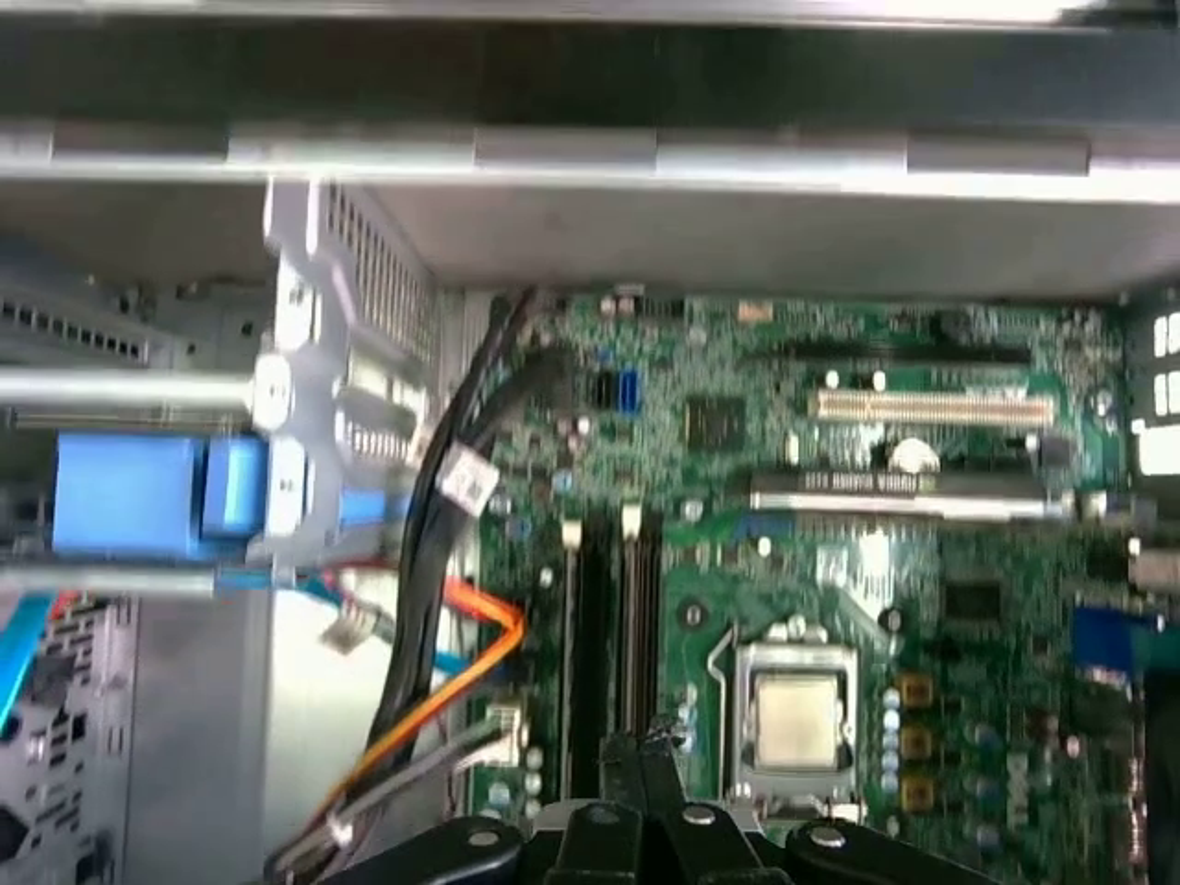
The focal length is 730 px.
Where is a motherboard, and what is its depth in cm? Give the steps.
Location: (817, 539)
Endpoints: (480, 567), (1152, 600)
Span in pixels = sqrt((1152 - 480)^2 + (600 - 567)^2) = 673 px
Physical span ≈ 24.3 cm
Depth = focal length * physical span / span in pixels = 730 * 24.3 / 673 = 26.4 cm
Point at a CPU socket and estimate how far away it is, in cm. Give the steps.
Location: (793, 727)
Endpoints: (792, 796), (796, 645)
Span in pixels = sqrt((796 - 792)^2 + (796 - 645)^2) = 151 px
Physical span ≈ 5.5 cm
Depth = focal length * physical span / span in pixels = 730 * 5.5 / 151 = 26.6 cm
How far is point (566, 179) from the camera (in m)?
0.131
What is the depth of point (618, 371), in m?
0.274
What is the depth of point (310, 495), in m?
0.155
